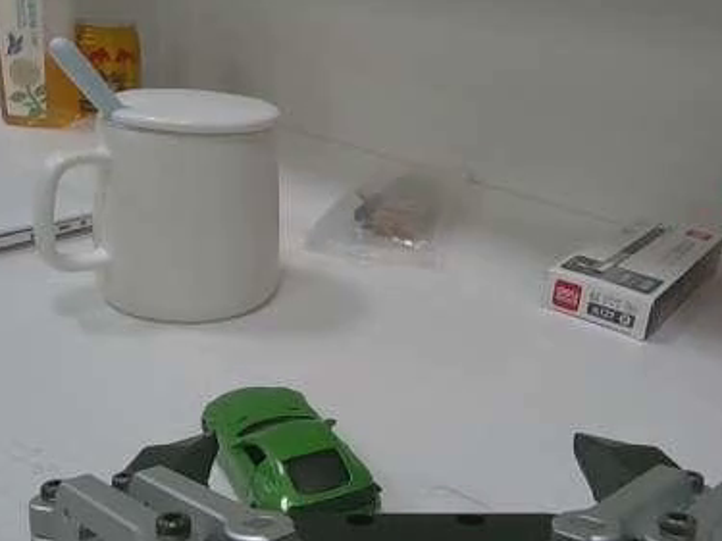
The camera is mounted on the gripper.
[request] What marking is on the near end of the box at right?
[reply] It has a red square logo with dark printed text beside it.
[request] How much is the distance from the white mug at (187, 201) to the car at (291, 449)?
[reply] Approx. 5.7 in.
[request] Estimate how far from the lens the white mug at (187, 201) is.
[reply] Approx. 13.2 in.
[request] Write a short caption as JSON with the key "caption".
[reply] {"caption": "A green toy car in front of a white lidded mug on a white table"}
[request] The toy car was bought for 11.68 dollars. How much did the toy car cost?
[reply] The toy car cost 11.68 dollars.
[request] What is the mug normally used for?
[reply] Holding hot drinks
